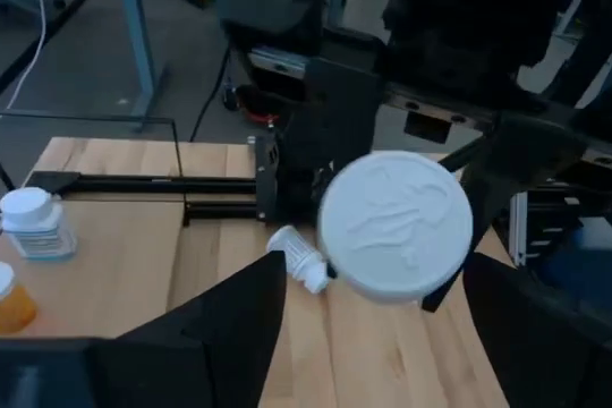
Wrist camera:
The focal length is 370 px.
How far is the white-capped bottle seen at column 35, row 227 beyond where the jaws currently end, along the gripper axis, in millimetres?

253 mm

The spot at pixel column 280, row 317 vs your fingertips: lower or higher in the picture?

Lower

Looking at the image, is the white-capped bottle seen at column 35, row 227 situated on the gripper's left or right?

Left

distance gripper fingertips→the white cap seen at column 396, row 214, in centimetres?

2.5 cm

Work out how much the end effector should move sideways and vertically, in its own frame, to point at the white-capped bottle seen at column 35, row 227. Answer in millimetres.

Left by 340 mm; down by 94 mm

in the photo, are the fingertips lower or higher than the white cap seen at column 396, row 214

Lower

